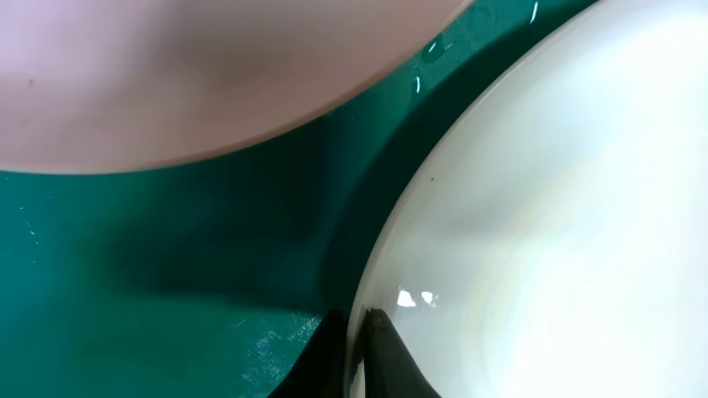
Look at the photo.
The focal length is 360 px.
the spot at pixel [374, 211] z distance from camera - 9.2 cm
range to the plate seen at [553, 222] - 9.7 cm
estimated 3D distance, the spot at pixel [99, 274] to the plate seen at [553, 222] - 12.1 cm
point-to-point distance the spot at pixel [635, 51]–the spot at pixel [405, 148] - 5.9 cm
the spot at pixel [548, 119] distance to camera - 8.7 cm
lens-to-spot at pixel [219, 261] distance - 9.5 cm
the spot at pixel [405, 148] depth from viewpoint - 8.7 cm
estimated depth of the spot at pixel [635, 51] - 8.4 cm
